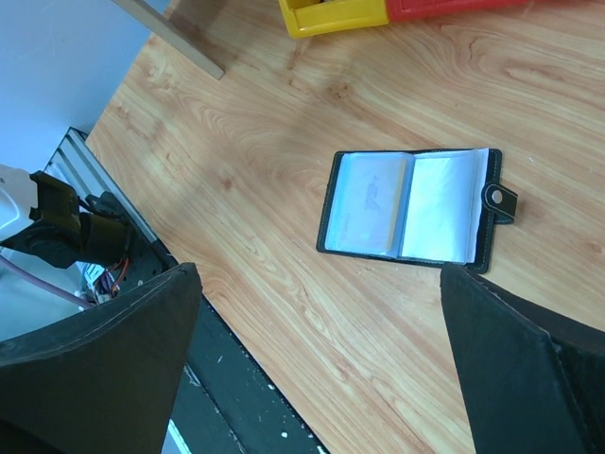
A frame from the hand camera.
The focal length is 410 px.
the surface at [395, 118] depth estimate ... 0.39 m
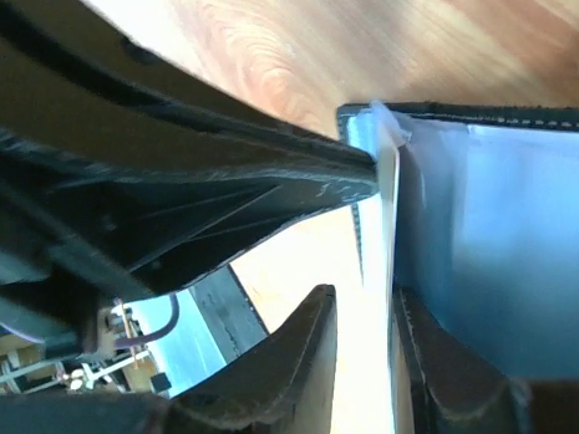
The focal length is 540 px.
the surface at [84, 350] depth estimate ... 0.15 m
